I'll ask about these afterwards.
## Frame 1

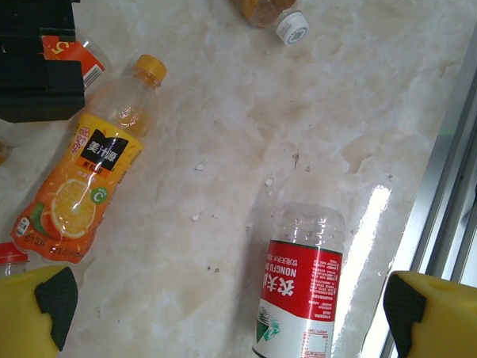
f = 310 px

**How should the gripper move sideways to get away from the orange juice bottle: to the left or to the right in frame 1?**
right

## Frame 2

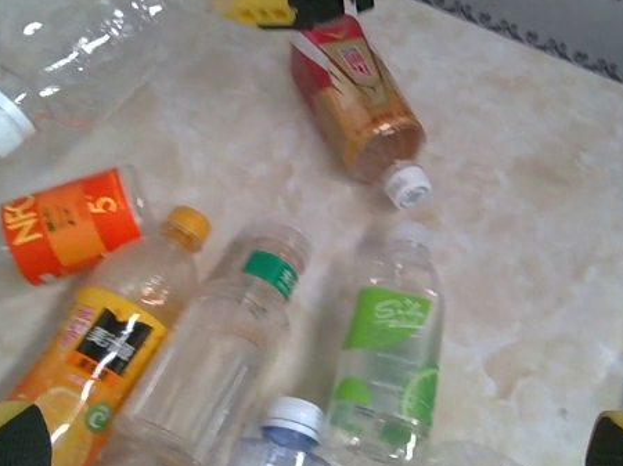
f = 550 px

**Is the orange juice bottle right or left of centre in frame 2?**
left

